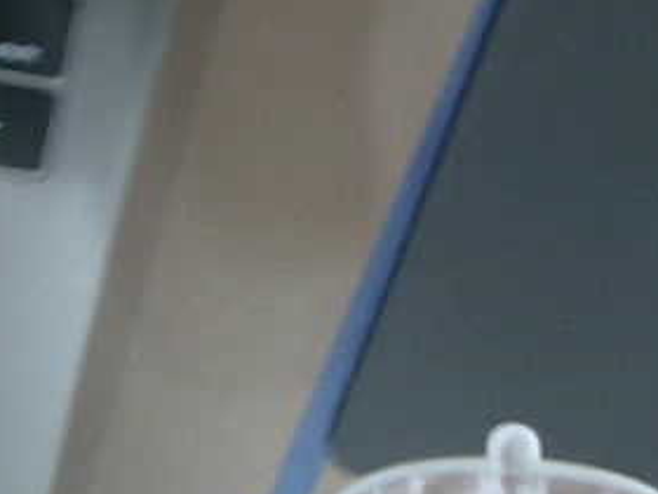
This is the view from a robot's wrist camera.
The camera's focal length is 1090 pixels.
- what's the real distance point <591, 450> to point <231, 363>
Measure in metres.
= 0.098
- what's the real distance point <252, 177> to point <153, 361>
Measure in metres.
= 0.049
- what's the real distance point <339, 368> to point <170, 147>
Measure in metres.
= 0.068
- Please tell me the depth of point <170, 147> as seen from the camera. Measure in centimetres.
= 21.8
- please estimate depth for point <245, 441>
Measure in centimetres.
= 26.0
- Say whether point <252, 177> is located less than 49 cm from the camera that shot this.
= yes
